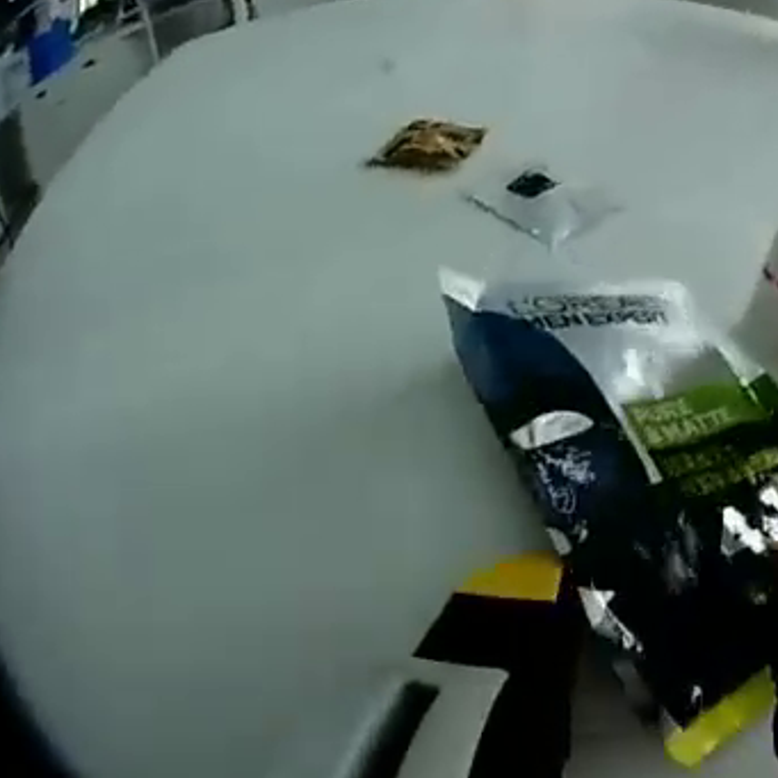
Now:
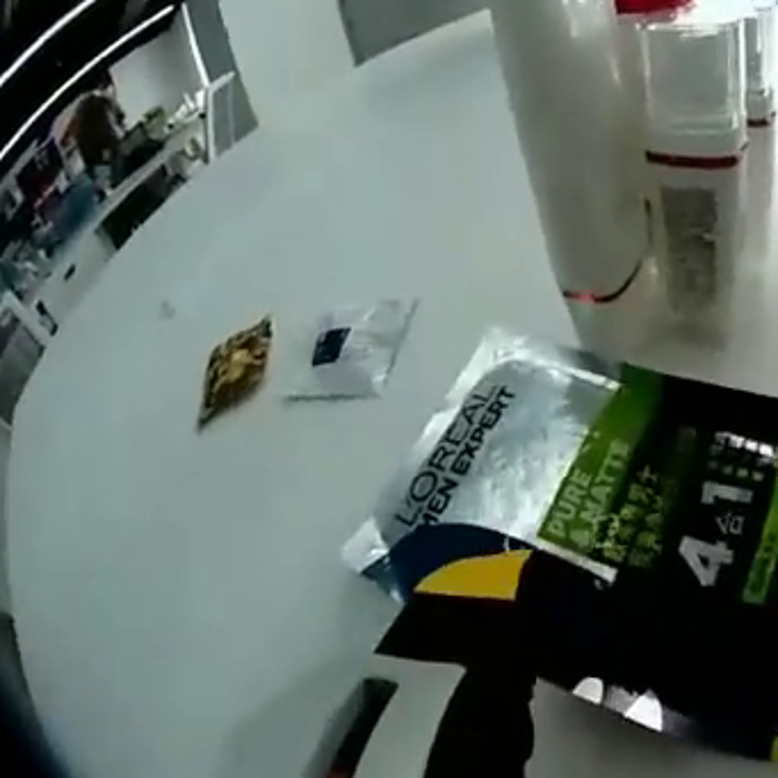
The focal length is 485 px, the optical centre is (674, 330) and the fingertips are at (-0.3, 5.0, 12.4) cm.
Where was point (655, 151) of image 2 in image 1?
out of view
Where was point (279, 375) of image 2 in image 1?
[470, 176]
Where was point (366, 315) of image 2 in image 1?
[576, 185]
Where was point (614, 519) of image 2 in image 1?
[687, 452]
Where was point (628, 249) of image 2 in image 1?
out of view
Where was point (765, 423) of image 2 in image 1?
out of view
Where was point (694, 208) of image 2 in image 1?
out of view
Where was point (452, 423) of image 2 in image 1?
[607, 296]
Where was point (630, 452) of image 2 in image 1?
[728, 425]
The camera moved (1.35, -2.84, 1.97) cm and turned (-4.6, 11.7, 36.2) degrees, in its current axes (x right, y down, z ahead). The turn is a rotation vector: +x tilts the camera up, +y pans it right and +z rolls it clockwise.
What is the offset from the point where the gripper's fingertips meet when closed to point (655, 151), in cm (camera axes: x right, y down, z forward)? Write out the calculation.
Same point in image 1: out of view, so can't triangulate
Estimated depth ≈ 13.2 cm
Right of the camera ≈ -0.5 cm
Down from the camera ≈ -5.1 cm
Offset = (right, down, depth) − fingertips = (-0.5, -5.1, 13.2) − (-0.3, 5.0, 12.4) = (-0.2, -10.1, 0.8) cm
Between the fingers? no
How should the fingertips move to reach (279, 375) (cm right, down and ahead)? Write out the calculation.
Same point in image 1: (470, 176)
Lens distortion: too large to triangulate
Estimated depth ≈ 19.3 cm
Right of the camera ≈ -21.0 cm
Down from the camera ≈ 2.4 cm
Offset = (right, down, depth) − fingertips = (-21.0, 2.4, 19.3) − (-0.3, 5.0, 12.4) = (-20.7, -2.6, 6.9) cm
Between the fingers? no
